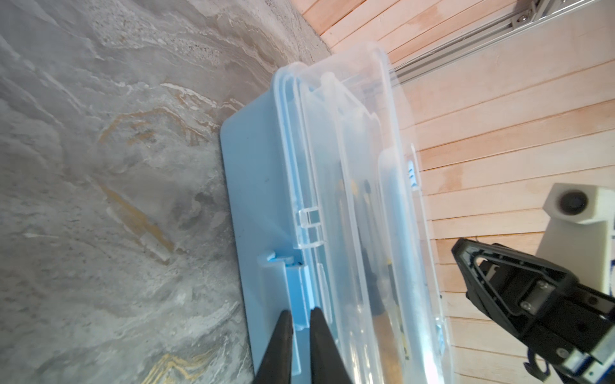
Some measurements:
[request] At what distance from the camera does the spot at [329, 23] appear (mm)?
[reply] Around 423 millimeters.
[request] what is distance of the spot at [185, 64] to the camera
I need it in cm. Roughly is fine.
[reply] Its depth is about 16 centimeters.
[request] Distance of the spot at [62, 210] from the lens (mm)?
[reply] Its depth is about 99 millimeters.
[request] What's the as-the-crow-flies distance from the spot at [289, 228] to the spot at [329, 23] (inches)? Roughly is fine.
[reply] Approximately 18 inches.
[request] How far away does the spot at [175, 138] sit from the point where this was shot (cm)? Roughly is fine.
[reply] It's about 15 centimeters away.
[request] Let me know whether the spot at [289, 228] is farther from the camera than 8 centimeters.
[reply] yes
